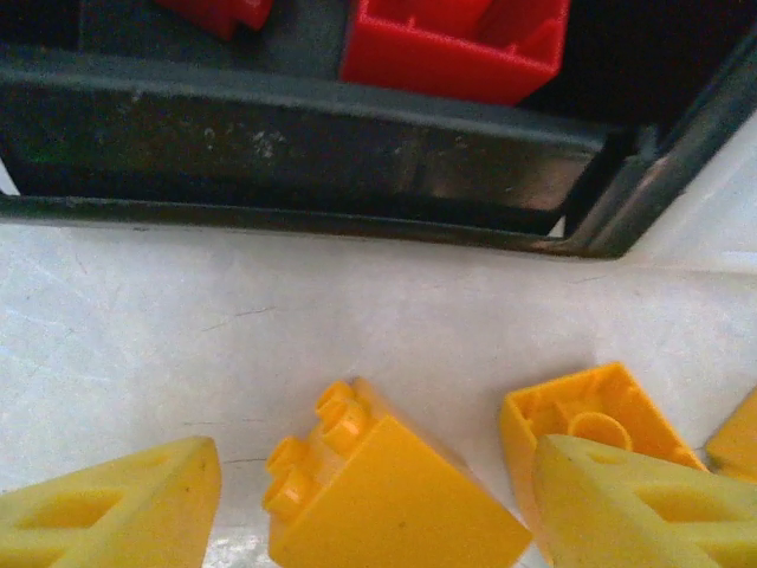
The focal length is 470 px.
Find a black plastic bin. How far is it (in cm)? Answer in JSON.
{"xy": [137, 118], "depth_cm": 6.3}
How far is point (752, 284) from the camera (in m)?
0.13
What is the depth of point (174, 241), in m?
0.10
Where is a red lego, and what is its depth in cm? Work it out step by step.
Pixel: (468, 50)
Opposite edges: (345, 52), (562, 52)
Apparent span = 562 - 345 = 217 px
Real span ~ 3.3 cm
Distance = focal length * real span / apparent span = 470 * 3.3 / 217 = 7.1 cm
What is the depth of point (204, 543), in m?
0.09
